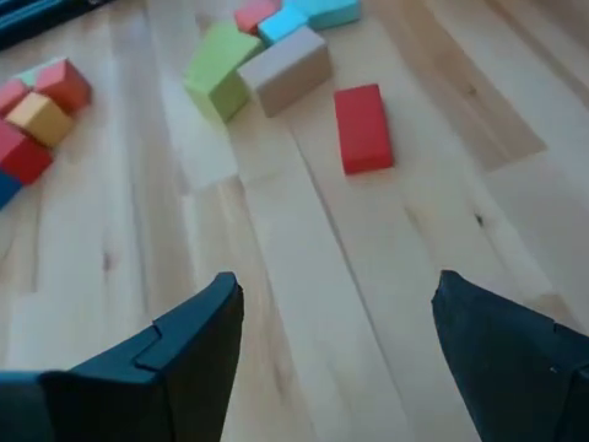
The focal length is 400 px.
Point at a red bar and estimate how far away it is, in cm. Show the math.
Location: (362, 127)
Edge pixels: (338, 132), (388, 125)
Span in pixels = √((388 - 338)² + (132 - 125)²) = 50 px
Real span ≈ 3.1 cm
Depth = focal length × real span / span in pixels = 400 × 3.1 / 50 = 24.8 cm
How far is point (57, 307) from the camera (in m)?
0.257
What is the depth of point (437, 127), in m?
0.253
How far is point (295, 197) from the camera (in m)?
0.253
